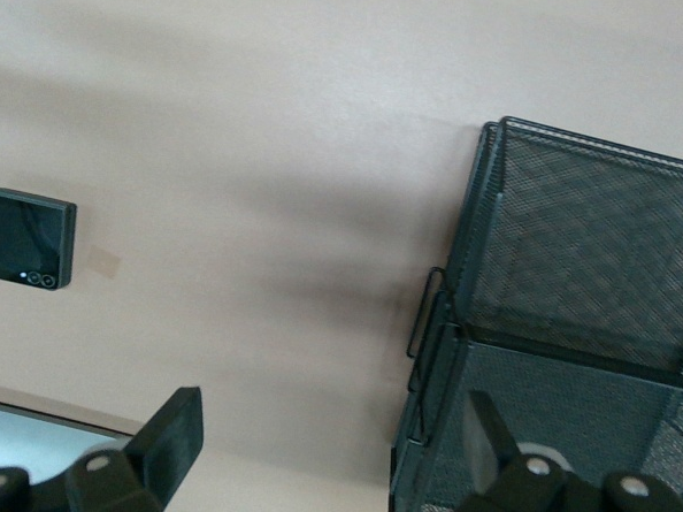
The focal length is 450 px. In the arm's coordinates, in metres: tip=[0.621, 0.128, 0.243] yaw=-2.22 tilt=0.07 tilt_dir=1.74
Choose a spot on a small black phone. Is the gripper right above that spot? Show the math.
Small black phone: pixel (35, 224)
Spot straight below the gripper: (365, 257)
Offset right in the image ≈ -0.302 m
Offset up in the image ≈ 0.033 m
Image right, in the arm's axes = (cos(yaw), sin(yaw)) = (cos(-2.22), sin(-2.22)) = (-0.605, -0.797)
Image up, in the arm's axes = (-sin(yaw), cos(yaw)) = (0.797, -0.605)
Move = offset right × image right + offset up × image up = -0.302 × (-0.605, -0.797) + 0.033 × (0.797, -0.605) = (0.209, 0.221) m
Goal = tip + move = (0.621, 0.128) + (0.209, 0.221) = (0.830, 0.349) m
Distance to move = √(0.209² + 0.221²) = 0.304 m
Lined up (within 0.02 m)? 0.304 ≥ 0.02, so no
